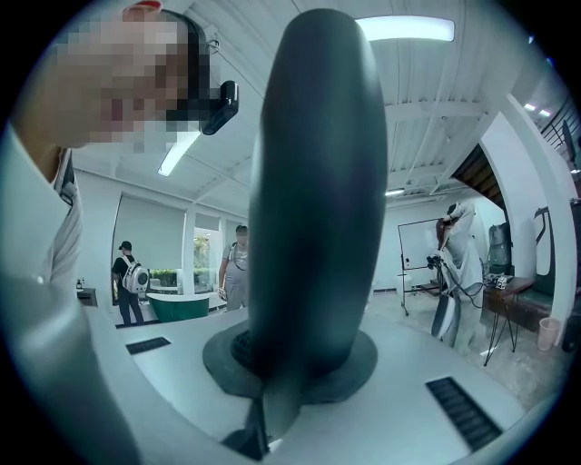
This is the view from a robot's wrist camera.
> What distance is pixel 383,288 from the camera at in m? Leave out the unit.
3.44
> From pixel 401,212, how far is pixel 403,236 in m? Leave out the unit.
1.69
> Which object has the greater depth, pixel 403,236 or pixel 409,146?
pixel 403,236
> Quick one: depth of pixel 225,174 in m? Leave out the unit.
2.12
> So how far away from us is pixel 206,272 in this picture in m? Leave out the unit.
3.15
